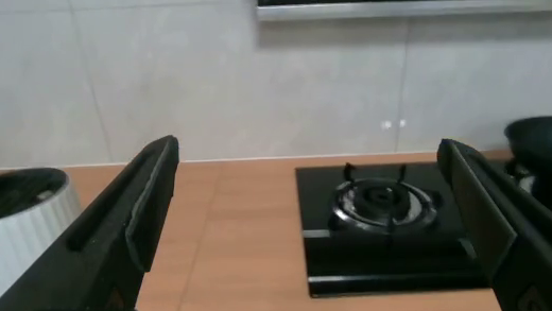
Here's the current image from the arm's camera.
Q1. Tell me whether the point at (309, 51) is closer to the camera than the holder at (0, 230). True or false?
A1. False

